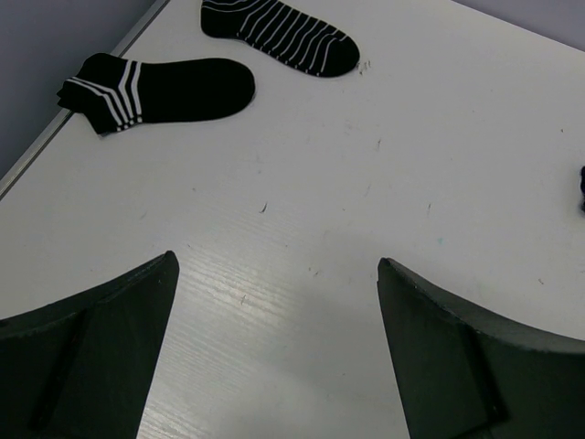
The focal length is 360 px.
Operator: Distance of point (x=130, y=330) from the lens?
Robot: 0.107 m
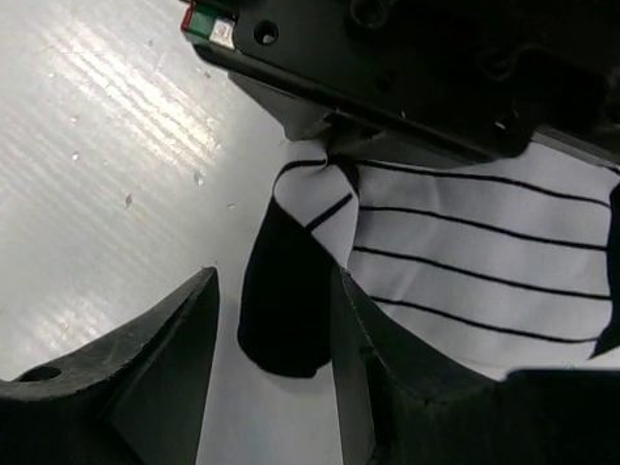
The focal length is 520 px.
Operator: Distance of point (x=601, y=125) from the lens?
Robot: 0.080 m
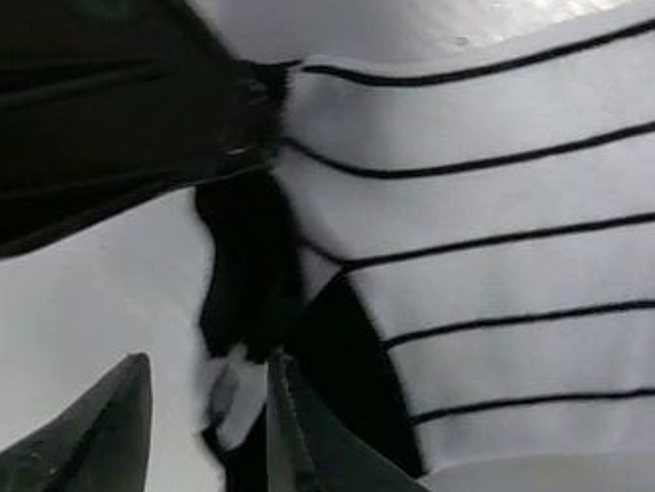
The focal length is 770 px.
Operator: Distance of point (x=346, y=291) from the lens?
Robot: 0.173 m
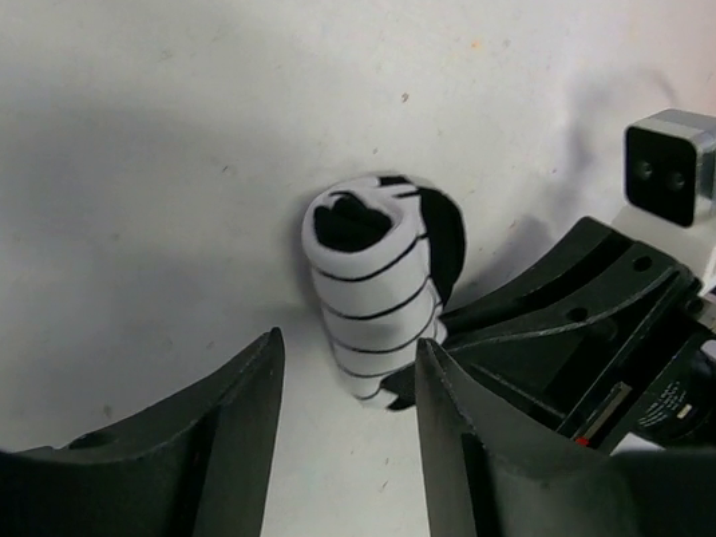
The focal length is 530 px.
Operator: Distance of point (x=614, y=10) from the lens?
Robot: 0.274 m
